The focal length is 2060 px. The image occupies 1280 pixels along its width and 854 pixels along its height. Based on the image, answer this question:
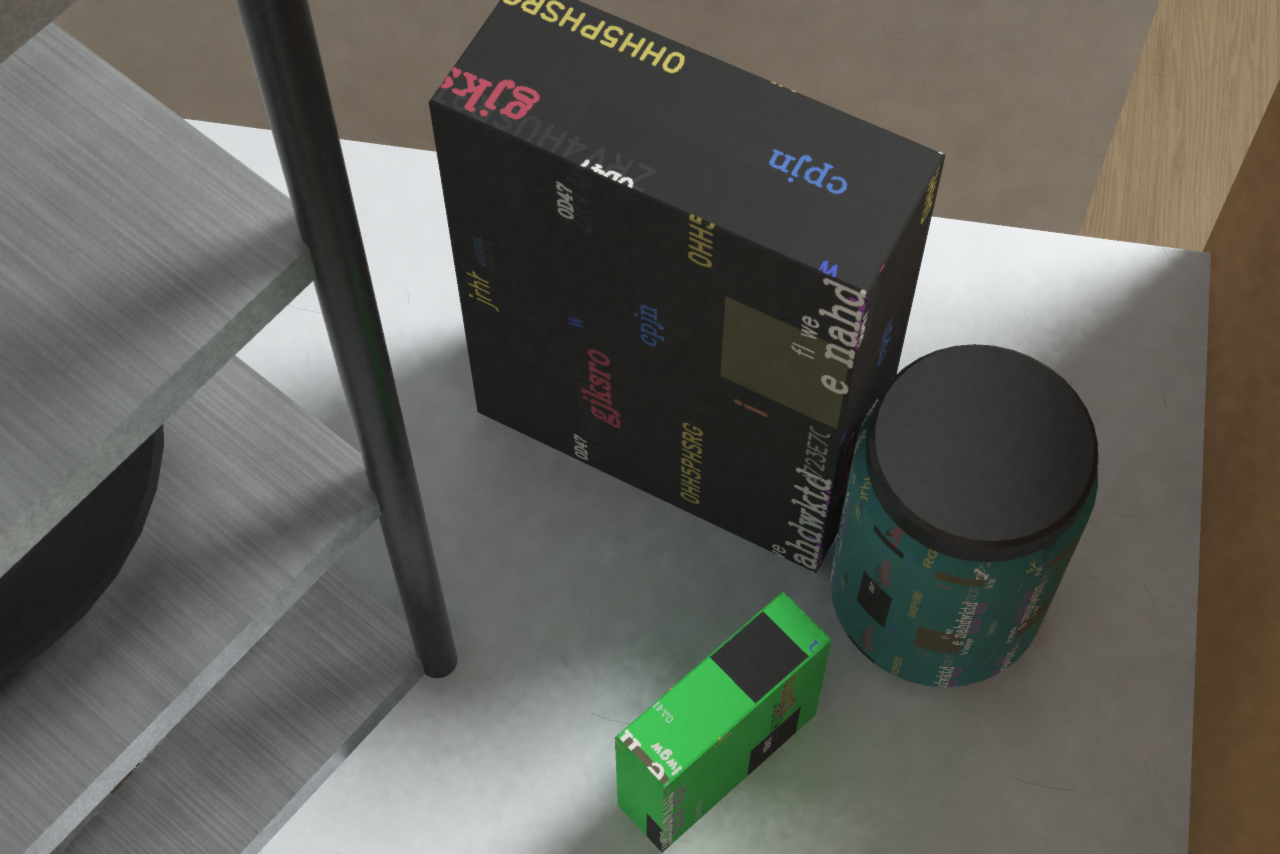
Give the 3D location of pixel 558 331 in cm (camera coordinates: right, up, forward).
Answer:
(-3.0, 3.5, 74.8)

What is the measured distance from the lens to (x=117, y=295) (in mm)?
516

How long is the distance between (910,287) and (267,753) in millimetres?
292

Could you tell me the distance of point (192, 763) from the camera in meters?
0.76

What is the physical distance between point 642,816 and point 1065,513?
19.1 centimetres

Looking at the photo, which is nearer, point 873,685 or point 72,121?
point 72,121

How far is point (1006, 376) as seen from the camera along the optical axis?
706 mm

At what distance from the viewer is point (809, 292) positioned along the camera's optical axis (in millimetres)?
639

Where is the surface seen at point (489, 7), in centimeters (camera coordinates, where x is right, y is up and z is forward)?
(-10.1, 28.1, 138.4)

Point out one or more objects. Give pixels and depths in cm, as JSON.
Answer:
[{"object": "box", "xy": [677, 264], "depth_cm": 66.5}]

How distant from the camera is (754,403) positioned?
2.359 feet

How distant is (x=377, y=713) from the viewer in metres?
0.78

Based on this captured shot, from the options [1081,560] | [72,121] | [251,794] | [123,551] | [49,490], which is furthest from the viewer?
[1081,560]

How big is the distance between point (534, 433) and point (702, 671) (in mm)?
162

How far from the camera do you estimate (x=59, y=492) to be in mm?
496

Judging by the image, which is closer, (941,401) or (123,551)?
(123,551)

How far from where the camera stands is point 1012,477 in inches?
27.11

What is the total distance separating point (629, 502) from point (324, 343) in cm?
14.7
